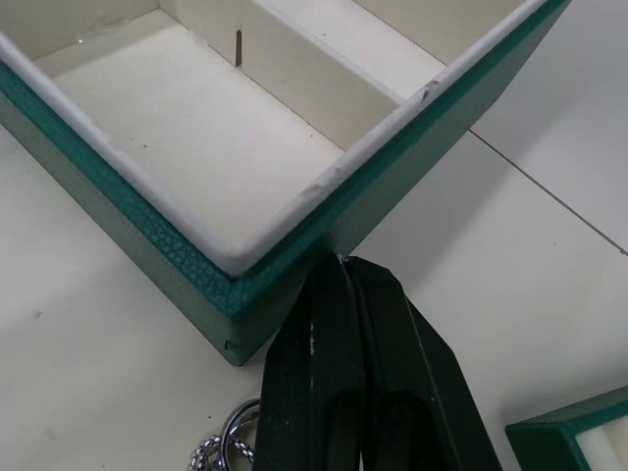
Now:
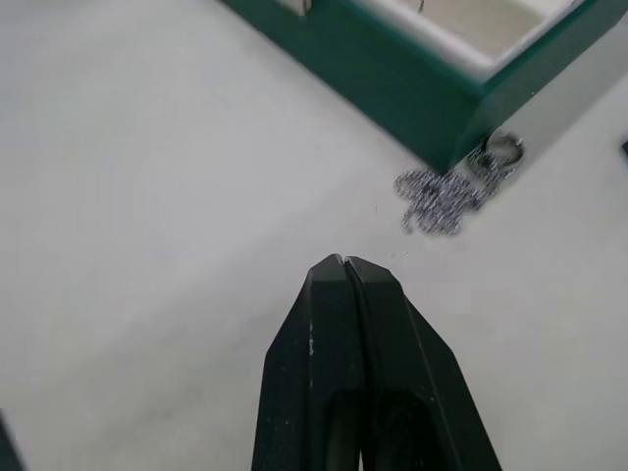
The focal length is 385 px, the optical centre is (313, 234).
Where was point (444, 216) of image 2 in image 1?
out of view
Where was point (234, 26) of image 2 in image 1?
out of view
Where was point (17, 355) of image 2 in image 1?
out of view
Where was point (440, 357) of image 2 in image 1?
on the gripper
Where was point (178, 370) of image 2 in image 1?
out of view
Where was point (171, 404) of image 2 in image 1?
out of view
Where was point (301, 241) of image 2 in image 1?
out of view
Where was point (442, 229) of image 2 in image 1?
out of view
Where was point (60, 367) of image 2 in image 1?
out of view
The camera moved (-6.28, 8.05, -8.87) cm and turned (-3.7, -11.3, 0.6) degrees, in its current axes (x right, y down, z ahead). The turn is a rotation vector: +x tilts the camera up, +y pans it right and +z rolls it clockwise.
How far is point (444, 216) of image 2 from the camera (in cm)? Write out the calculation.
In image 1: out of view, so can't triangulate
Depth: about 17.9 cm
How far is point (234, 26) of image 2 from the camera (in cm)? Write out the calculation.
In image 1: out of view, so can't triangulate
Depth: about 23.9 cm
